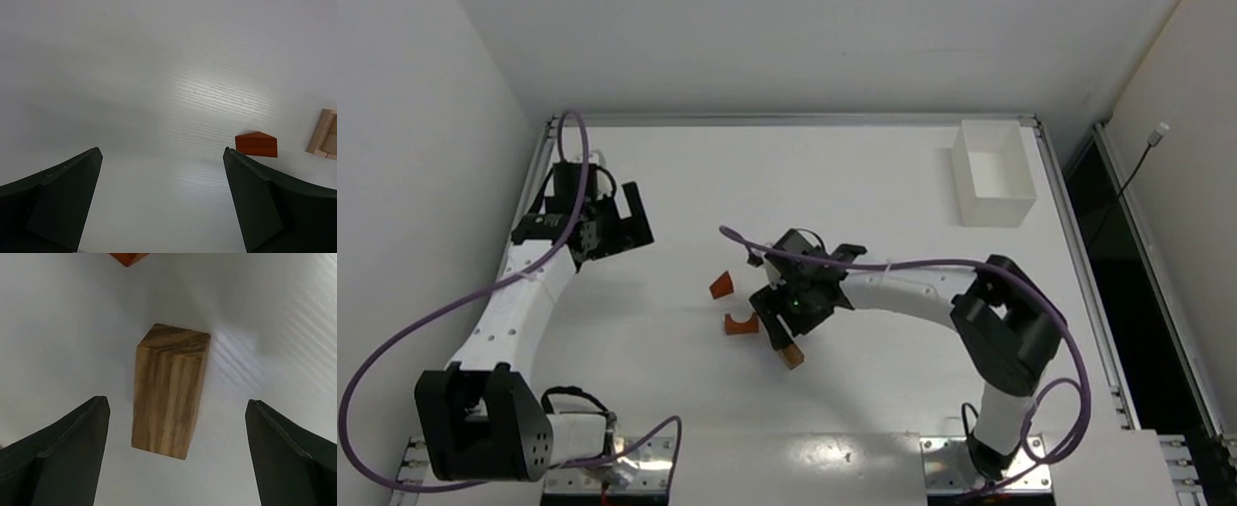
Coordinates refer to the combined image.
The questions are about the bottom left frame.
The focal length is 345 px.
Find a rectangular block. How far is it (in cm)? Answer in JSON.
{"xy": [169, 390], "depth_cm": 15.7}
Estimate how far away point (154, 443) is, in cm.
17.3
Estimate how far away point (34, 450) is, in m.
0.087
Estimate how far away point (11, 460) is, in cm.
8.0
